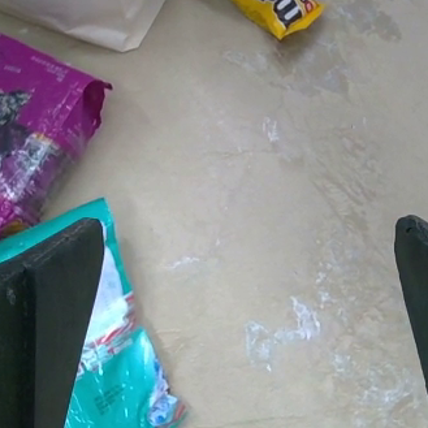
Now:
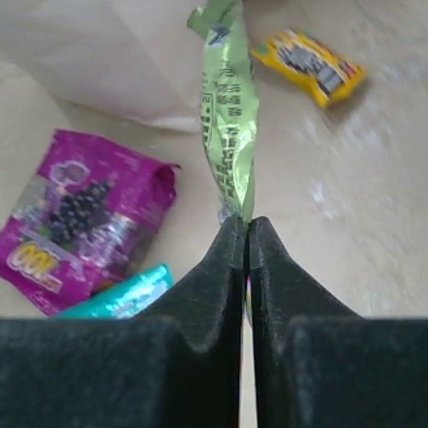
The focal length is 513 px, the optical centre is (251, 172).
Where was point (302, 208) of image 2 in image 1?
[255, 147]
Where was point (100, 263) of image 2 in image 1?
[11, 197]
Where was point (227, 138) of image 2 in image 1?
moved
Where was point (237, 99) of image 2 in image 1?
moved
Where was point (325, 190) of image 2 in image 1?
[280, 129]
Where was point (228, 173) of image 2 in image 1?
moved
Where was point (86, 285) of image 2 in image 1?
out of view
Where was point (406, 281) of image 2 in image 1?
[369, 229]
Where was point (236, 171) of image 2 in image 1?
moved
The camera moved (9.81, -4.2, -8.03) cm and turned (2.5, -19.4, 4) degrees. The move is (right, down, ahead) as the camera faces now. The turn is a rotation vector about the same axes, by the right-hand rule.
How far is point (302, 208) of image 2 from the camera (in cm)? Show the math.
In image 1: (255, 147)
Lens distortion: small
With the camera's turn undone = (255, 147) rotated by (-2.5, 19.4, -4) degrees = (435, 162)
Parallax in x = 435 - 302 = 133 px
Pixels from centre = 435 - 251 = 184 px
Depth = (focal length * move right - pixels from centre * move ahead) / parallax = (513 * 9.81 - 184 * (-8.03)) / 133 = (5032.53 - (-1477.52)) / 133 = 6510.05 / 133 = 48.9 cm
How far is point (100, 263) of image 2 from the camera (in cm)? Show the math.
In image 1: (11, 197)
Lens distortion: small
With the camera's turn undone = (11, 197) rotated by (-2.5, 19.4, -4) degrees = (202, 226)
Parallax in x = 202 - 100 = 102 px
Pixels from centre = 202 - 251 = -49 px
Depth = (focal length * move right - pixels from centre * move ahead) / parallax = (513 * 9.81 - (-49) * (-8.03)) / 102 = (5032.53 - 393.47) / 102 = 4639.06 / 102 = 45.5 cm
